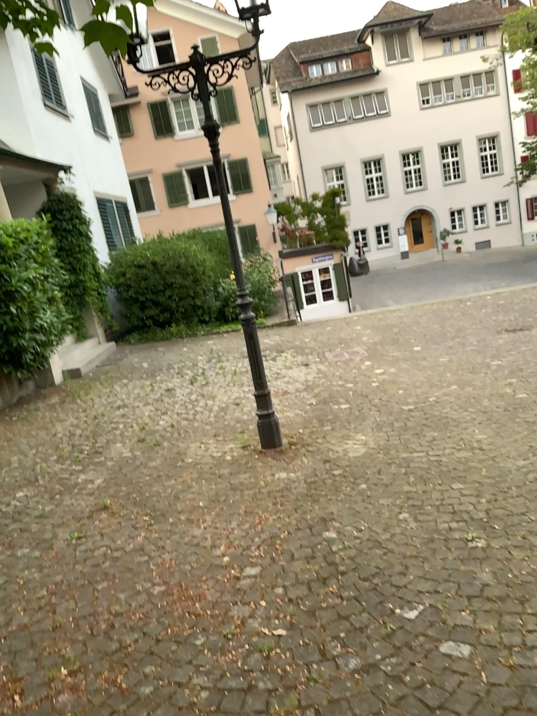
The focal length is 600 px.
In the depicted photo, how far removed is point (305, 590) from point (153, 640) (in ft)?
2.28

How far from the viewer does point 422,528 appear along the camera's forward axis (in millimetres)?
3143

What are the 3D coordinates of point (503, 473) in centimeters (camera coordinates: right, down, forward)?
(147, 73, 376)

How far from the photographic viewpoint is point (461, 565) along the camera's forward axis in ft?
8.94

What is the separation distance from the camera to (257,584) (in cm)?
286

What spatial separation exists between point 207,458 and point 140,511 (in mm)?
988

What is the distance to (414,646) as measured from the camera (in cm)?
223

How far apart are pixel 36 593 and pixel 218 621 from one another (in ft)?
3.73

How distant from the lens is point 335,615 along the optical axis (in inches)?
98.8

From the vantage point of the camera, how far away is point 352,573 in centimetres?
281

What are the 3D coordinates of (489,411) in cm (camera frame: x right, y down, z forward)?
(183, 46, 500)

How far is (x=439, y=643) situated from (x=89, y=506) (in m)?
2.80

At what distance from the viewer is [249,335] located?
15.2ft

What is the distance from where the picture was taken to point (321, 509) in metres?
3.60

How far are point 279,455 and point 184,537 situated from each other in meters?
1.35

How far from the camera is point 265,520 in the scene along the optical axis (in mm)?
3566

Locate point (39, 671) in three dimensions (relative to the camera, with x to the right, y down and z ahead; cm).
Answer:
(-96, 131, 249)
